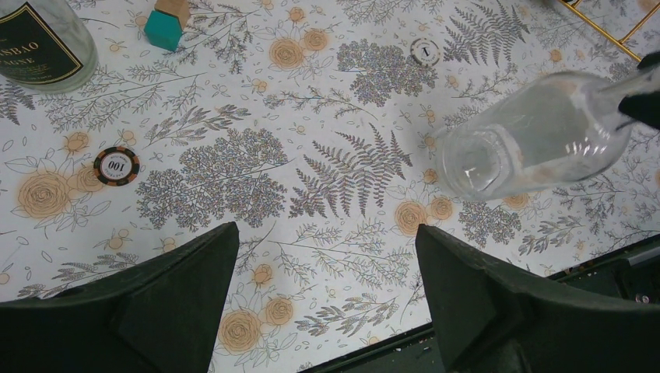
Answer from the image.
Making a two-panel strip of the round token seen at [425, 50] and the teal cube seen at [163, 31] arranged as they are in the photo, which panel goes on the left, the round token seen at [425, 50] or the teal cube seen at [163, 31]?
The teal cube.
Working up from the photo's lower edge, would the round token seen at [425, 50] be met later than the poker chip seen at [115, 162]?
Yes.
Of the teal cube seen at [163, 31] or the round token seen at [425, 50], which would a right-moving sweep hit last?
The round token.
